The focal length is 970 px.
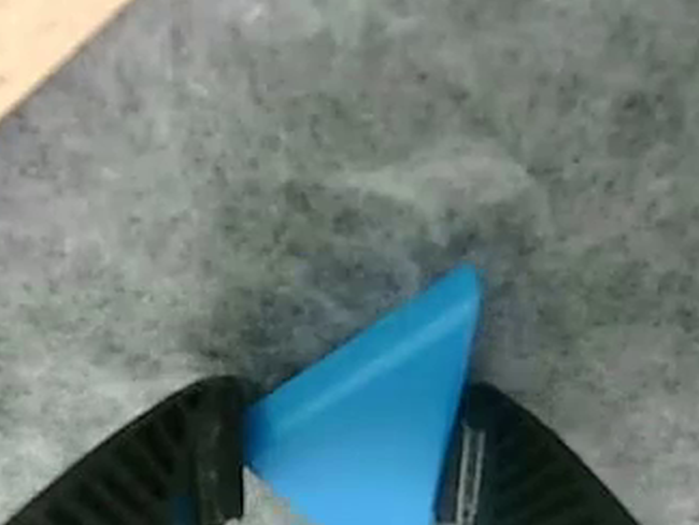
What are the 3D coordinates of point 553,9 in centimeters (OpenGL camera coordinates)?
(2.1, 2.6, -10.0)

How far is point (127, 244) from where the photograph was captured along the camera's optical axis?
0.113m

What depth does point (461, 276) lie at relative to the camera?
11.1cm

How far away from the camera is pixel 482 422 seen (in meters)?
0.114

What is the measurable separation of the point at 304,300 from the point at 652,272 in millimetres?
41

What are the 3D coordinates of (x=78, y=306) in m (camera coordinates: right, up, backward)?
(-0.033, -0.005, -0.117)

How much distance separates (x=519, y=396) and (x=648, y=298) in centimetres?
2.0

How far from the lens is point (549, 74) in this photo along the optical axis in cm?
10.3

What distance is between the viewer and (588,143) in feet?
0.352

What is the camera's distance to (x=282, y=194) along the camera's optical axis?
110mm

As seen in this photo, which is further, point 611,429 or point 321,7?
point 611,429

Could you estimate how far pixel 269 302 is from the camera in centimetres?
11.7

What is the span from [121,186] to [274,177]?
1.7 centimetres

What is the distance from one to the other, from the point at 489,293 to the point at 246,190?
0.031 metres

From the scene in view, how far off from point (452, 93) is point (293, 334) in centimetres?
3.6

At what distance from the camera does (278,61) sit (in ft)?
0.336

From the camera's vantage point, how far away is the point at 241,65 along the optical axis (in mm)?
103

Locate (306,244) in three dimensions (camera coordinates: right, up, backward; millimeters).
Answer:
(-5, 2, -113)
